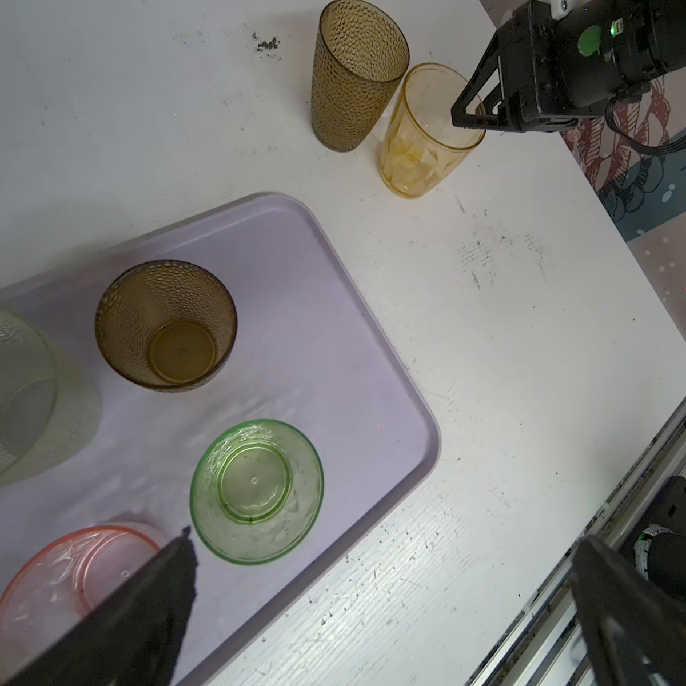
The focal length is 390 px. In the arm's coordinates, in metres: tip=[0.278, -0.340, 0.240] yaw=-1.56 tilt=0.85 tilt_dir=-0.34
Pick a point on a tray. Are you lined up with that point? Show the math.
Tray: pixel (314, 370)
Going straight down, the gripper lands at: (272, 498)
Gap right in the image: about 0.028 m
Gap up in the image: about 0.094 m
Image right, in the arm's axes = (cos(yaw), sin(yaw)) = (cos(-1.56), sin(-1.56)) = (0.011, -1.000)
Image up, in the arm's axes = (-sin(yaw), cos(yaw)) = (1.000, 0.011)
Move = gap right * image right + gap up * image up = 0.028 * (0.011, -1.000) + 0.094 * (1.000, 0.011) = (0.094, -0.027) m
Target = tip + move = (0.278, -0.340) + (0.094, -0.027) = (0.372, -0.367) m
Distance to move = sqrt(0.094^2 + (-0.027)^2) = 0.098 m
Lined up (within 0.02 m)? 0.098 >= 0.02, so no
